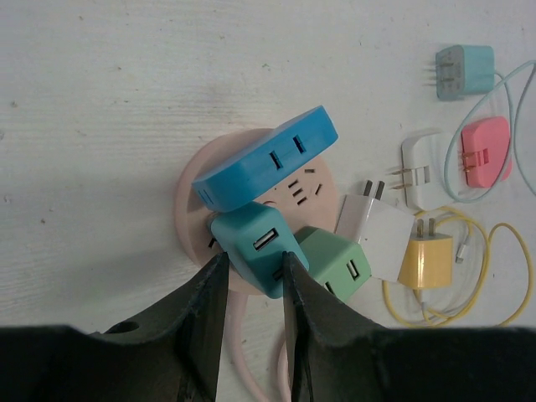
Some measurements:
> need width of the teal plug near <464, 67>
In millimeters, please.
approximately 49 mm
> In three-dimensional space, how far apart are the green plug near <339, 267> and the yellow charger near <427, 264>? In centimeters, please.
approximately 14.0 cm
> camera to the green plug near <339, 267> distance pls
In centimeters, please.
approximately 16.3 cm
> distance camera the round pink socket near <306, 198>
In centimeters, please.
approximately 20.3 cm
